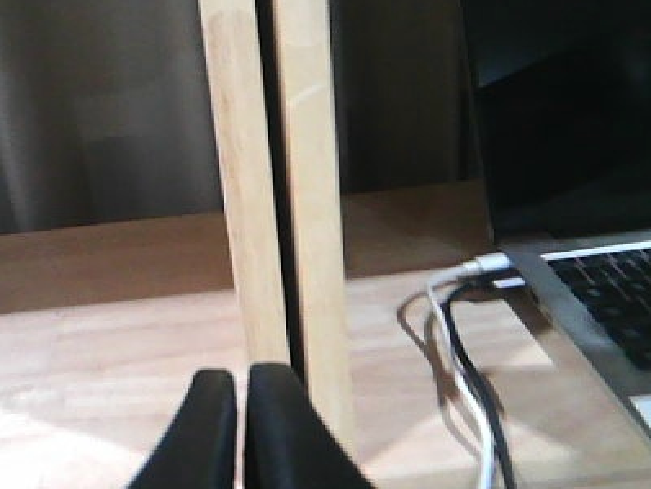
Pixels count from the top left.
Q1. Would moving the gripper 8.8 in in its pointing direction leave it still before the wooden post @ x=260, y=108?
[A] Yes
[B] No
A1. B

